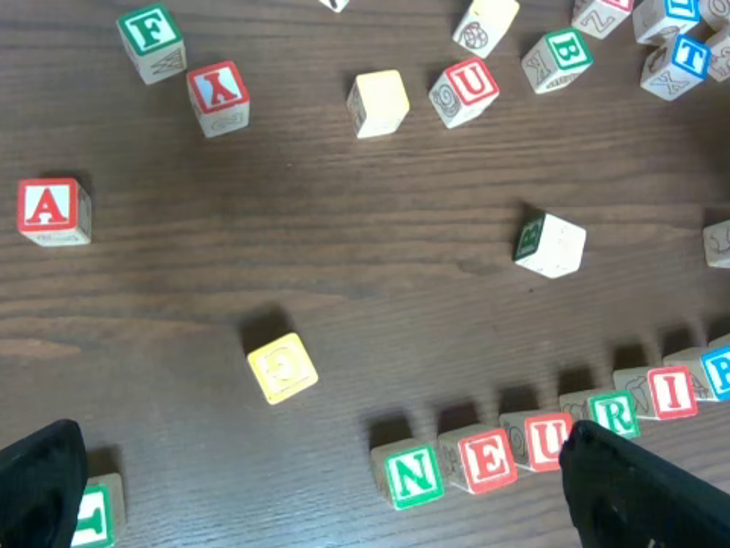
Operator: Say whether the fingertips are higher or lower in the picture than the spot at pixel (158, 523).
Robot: higher
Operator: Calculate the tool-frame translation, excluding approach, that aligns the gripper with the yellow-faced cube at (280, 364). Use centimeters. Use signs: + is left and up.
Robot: [2.1, -9.1]
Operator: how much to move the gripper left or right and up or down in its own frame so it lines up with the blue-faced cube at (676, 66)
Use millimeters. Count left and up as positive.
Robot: [-263, 51]
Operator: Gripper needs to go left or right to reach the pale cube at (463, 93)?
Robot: right
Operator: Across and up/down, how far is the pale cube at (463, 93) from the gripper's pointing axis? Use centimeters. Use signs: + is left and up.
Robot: [-9.5, 3.6]
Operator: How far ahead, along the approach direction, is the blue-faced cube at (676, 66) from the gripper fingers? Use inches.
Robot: 12.7
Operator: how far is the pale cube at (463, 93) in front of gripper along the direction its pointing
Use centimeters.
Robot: 27.5
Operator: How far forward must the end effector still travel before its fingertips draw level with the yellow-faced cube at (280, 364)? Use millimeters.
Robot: 151
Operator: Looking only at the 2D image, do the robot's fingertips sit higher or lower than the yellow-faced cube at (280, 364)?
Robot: lower
